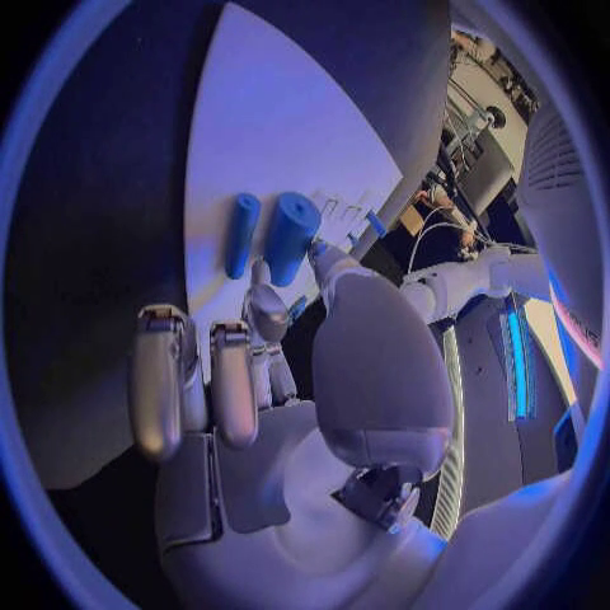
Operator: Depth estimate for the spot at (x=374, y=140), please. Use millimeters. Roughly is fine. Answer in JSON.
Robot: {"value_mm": 131}
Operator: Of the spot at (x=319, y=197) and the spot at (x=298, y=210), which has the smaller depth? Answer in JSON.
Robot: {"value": "spot at (x=298, y=210)"}
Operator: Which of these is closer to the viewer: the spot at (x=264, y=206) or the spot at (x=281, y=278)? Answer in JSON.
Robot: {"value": "spot at (x=264, y=206)"}
